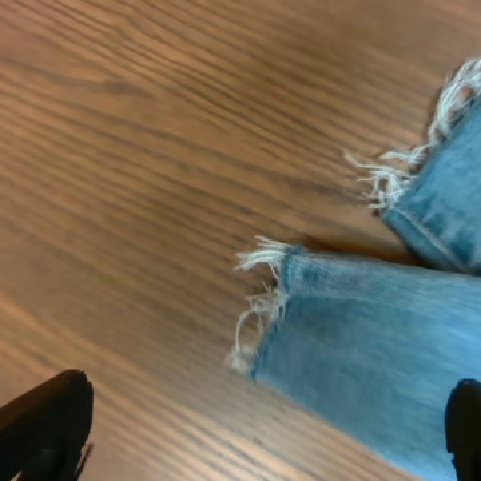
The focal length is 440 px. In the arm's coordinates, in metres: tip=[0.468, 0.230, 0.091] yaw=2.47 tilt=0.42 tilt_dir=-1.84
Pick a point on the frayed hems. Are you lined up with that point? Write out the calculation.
Frayed hems: pixel (289, 271)
Where the gripper would land: (308, 304)
Offset right in the picture ~ -0.008 m
Offset up in the picture ~ 0.014 m
Picture right, in the arm's axes = (cos(yaw), sin(yaw)) = (cos(2.47), sin(2.47)) = (-0.783, 0.622)
Picture up, in the arm's axes = (-sin(yaw), cos(yaw)) = (-0.622, -0.783)
Move = offset right * picture right + offset up * picture up = -0.008 * (-0.783, 0.622) + 0.014 * (-0.622, -0.783) = (-0.002, -0.016) m
Target = tip + move = (0.468, 0.230) + (-0.002, -0.016) = (0.466, 0.214) m
Distance to move = sqrt((-0.002)**2 + (-0.016)**2) = 0.016 m
Lined up (within 0.02 m)? 0.016 < 0.02, so yes
